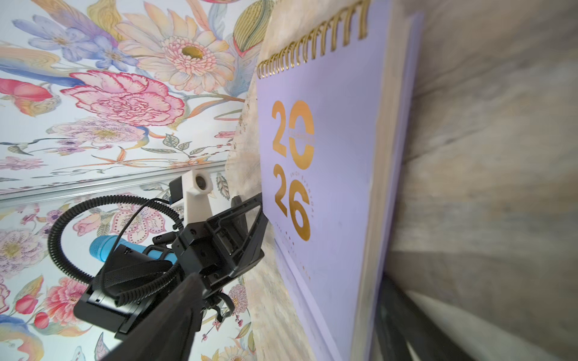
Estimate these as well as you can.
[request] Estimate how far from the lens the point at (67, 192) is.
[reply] 60.3 centimeters.
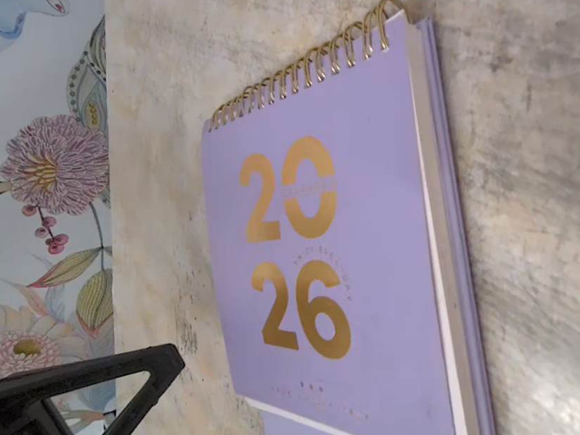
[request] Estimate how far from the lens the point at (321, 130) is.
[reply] 17.8 centimeters.
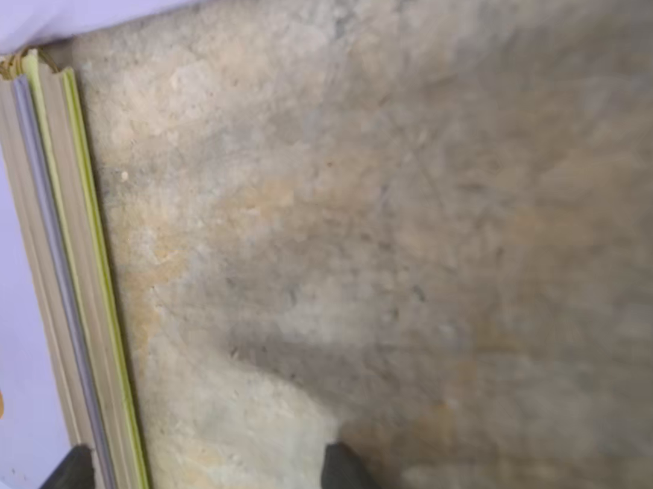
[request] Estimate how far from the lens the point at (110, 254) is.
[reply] 12.1 centimeters.
